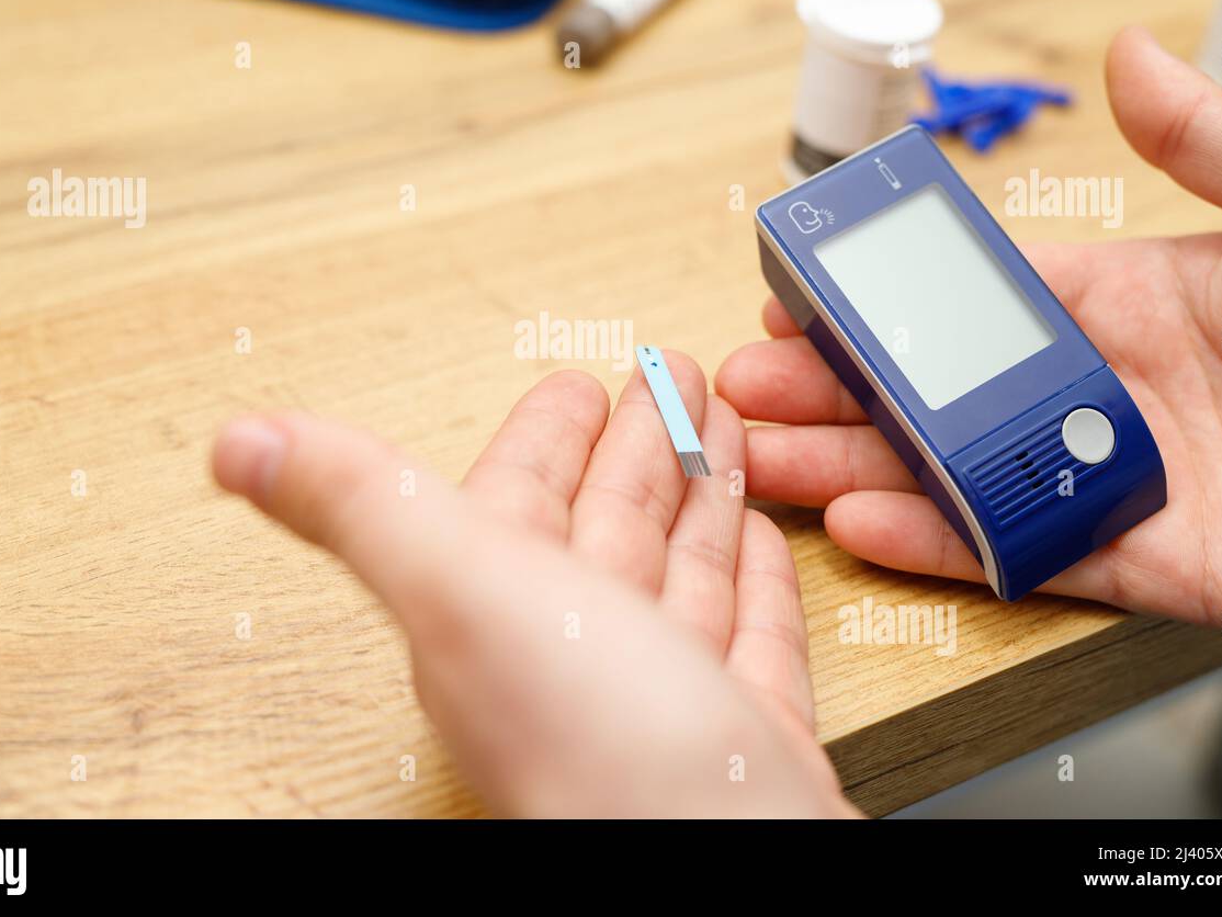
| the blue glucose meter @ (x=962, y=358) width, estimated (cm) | 4.4 |
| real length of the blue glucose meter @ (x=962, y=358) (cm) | 9.3 |
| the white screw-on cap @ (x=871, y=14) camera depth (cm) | 43.9 |
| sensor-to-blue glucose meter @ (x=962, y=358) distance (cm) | 37.6 |
